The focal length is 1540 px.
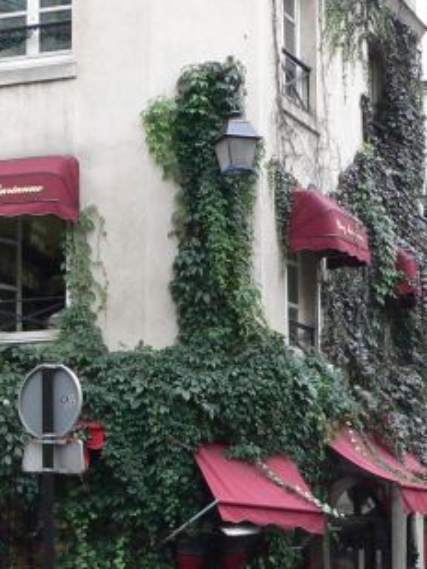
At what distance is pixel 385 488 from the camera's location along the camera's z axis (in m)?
19.5

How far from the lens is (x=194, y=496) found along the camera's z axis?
14615 millimetres

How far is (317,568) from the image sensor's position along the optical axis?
17.8m

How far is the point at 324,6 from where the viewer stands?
18.2 metres

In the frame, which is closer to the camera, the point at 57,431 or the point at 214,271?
the point at 57,431

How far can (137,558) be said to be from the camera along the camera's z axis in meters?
14.6

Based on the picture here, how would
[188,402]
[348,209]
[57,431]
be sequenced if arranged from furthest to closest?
[348,209]
[188,402]
[57,431]

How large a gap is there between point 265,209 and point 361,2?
4281 millimetres

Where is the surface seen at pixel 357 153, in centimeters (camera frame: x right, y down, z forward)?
(176, -158, 1889)

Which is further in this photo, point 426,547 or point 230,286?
point 426,547

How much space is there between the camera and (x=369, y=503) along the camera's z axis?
1969 cm

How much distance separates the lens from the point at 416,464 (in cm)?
1859

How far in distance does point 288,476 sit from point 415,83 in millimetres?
7805

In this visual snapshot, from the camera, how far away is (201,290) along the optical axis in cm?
1518

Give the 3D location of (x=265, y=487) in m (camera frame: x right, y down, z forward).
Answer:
(0.50, 1.94, 14.64)

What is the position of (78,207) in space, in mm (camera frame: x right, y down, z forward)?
(-1360, -773, 15579)

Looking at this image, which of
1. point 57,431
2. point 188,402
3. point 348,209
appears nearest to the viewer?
point 57,431

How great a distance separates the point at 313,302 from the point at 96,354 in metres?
3.32

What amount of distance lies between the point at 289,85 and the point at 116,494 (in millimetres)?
5305

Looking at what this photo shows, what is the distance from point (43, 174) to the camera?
49.8ft

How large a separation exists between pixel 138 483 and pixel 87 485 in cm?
61

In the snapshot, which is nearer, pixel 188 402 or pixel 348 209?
pixel 188 402

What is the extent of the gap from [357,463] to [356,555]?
12.7 feet
